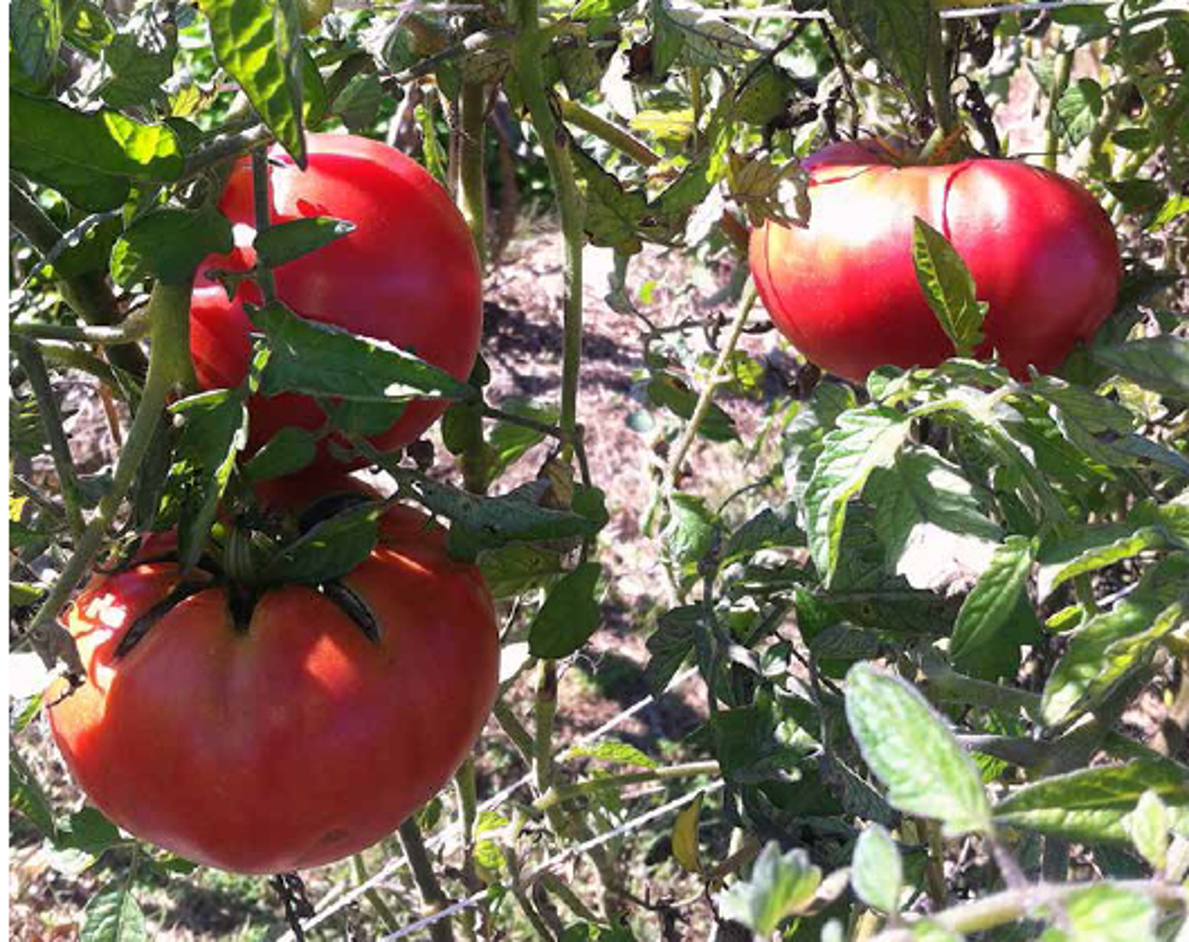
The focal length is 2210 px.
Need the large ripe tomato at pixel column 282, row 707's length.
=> I'd guess 109 mm.
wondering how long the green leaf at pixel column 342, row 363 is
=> I'd say 50 mm.
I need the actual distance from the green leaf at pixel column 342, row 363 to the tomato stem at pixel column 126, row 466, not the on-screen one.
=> My estimate is 58 mm.
